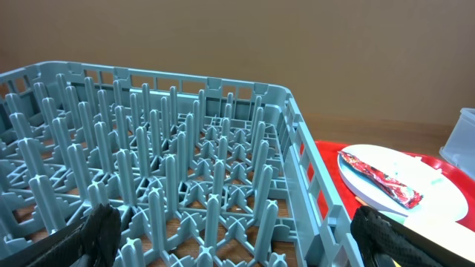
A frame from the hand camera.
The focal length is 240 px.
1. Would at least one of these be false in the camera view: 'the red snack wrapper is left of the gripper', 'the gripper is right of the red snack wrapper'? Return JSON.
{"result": "yes"}
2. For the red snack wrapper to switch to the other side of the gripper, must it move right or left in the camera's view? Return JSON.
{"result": "left"}
